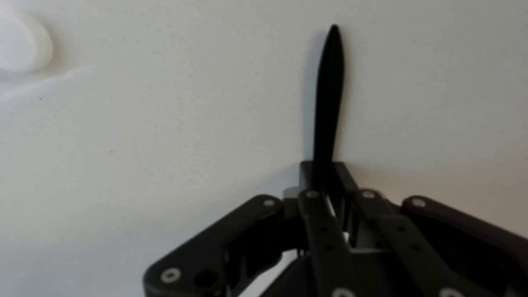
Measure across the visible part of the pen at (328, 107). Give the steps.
Real size ≈ 1.2 cm
Edge pixels: (315, 106), (339, 108)
Apparent size = √((339 - 315)² + (108 - 106)²) = 24 px
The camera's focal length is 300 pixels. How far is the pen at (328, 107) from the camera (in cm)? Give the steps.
Depth = focal length × real size / apparent size = 300 × 1.2 / 24 = 15.0 cm
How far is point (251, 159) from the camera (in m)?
0.171
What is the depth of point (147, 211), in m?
0.186
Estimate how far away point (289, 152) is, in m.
0.169
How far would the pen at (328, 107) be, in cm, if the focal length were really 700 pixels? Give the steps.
Depth = focal length × real size / apparent size = 700 × 1.2 / 24 = 35.0 cm
